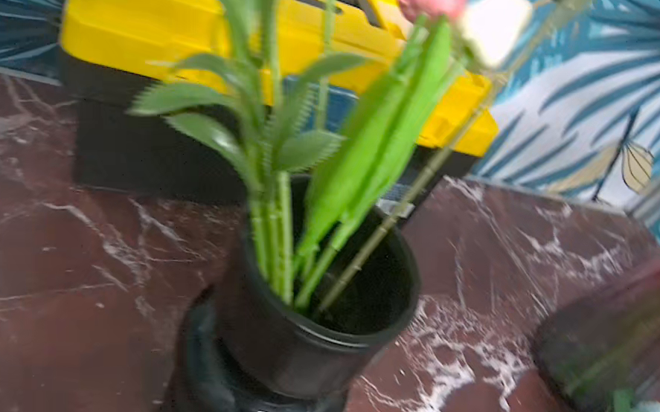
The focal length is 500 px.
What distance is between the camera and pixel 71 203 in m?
0.40

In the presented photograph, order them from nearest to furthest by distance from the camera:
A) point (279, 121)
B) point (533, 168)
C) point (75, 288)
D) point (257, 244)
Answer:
point (279, 121)
point (257, 244)
point (75, 288)
point (533, 168)

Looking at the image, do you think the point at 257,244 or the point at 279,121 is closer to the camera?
the point at 279,121

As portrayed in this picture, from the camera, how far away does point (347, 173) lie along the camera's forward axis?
22.1cm

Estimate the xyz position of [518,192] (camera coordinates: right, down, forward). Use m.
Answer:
(0.273, -0.019, 0.736)

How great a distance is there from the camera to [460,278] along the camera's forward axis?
557 mm

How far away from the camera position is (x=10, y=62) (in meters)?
0.49

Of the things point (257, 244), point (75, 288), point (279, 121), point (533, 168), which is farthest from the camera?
point (533, 168)

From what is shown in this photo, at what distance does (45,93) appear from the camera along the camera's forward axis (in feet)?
1.53

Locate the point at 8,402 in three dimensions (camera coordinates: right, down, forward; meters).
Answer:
(-0.194, 0.111, 0.298)

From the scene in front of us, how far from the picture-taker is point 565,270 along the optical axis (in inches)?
25.84

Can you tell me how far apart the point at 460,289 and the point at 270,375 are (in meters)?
0.36

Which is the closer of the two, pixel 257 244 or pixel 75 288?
pixel 257 244

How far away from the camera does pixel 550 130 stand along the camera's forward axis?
73.3 cm

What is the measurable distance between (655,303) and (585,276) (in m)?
0.24

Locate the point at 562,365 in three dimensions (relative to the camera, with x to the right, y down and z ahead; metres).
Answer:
(0.223, 0.143, 0.490)

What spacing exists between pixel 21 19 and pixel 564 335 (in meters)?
0.59

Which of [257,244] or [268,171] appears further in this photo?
[257,244]

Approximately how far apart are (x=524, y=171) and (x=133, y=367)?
2.090 feet

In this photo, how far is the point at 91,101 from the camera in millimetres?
342

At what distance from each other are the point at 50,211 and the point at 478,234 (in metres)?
0.47

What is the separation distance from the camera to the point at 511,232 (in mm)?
661

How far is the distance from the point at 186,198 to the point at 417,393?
257 millimetres
